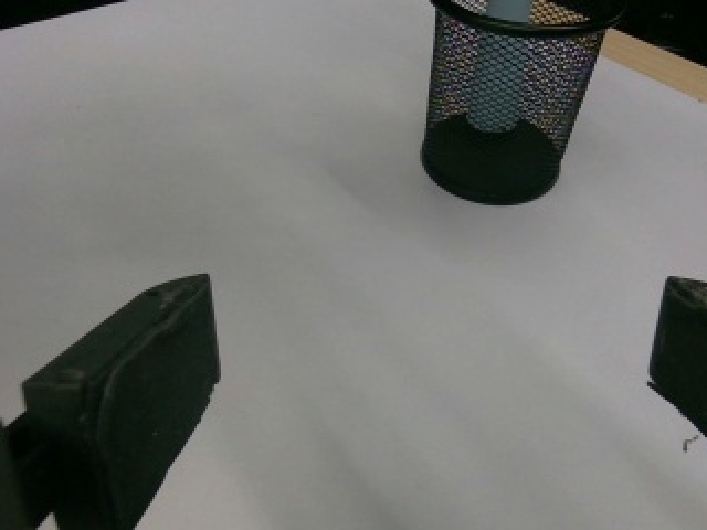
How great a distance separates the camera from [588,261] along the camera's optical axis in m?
0.230

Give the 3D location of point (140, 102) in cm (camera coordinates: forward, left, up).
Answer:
(33.7, 14.4, 11.1)

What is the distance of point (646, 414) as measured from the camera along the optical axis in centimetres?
17.9

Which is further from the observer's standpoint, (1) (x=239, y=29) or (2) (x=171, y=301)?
(1) (x=239, y=29)

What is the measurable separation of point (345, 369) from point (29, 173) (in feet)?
0.743

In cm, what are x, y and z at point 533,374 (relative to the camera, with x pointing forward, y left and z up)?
(19.3, -7.4, -4.5)

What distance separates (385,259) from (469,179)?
0.064 metres

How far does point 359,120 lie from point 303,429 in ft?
0.679

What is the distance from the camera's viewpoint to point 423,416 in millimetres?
185

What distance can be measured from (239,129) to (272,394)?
0.188m

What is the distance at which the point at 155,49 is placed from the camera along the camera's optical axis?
0.387m

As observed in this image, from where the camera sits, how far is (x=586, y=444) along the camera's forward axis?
0.173 meters

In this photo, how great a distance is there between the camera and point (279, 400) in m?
0.192

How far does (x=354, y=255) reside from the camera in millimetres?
240

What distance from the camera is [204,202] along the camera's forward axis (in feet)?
0.887

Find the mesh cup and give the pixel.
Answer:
[498,109]

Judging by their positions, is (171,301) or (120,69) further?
(120,69)

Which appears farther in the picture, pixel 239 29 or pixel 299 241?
pixel 239 29
